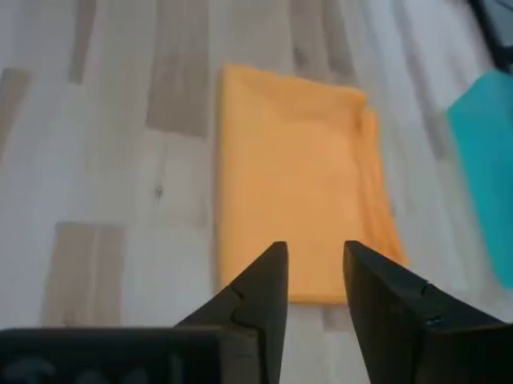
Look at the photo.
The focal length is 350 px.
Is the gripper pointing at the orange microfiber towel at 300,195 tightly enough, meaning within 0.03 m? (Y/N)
N
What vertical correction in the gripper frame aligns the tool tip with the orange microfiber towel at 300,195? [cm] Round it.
down: 5 cm
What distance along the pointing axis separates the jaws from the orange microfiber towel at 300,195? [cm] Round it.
~17 cm
